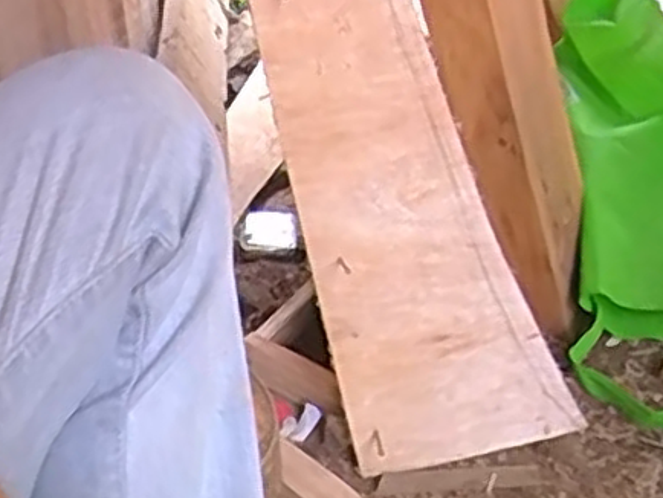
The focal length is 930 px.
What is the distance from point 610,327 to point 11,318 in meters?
0.720

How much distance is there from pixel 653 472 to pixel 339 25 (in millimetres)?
456

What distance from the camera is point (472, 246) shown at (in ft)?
2.329

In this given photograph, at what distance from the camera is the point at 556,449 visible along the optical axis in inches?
31.80

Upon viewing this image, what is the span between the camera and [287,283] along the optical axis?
1.041 m

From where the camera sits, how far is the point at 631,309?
941 mm

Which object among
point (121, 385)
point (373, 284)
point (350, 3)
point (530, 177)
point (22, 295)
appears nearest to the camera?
point (22, 295)

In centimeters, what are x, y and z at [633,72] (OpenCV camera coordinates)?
(36.3, -21.2, 112.3)

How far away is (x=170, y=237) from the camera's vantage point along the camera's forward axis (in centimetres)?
38.9

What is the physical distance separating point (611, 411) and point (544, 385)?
4.80 inches

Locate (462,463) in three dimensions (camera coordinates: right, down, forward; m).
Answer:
(0.110, 0.180, 0.785)

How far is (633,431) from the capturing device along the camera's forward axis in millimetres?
831

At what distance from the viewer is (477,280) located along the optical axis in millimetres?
719

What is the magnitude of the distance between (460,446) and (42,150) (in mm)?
503

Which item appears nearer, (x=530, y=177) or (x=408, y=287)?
(x=408, y=287)

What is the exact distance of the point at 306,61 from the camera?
0.660 metres

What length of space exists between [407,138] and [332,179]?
0.062 meters

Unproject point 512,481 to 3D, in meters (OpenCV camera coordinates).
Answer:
(0.150, 0.193, 0.776)

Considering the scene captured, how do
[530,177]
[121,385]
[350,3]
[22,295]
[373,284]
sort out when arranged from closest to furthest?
[22,295]
[121,385]
[350,3]
[373,284]
[530,177]

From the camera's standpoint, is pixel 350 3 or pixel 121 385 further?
pixel 350 3

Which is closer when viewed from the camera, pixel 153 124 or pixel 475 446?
pixel 153 124

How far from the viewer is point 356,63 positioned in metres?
0.659

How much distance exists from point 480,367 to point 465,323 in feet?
0.139
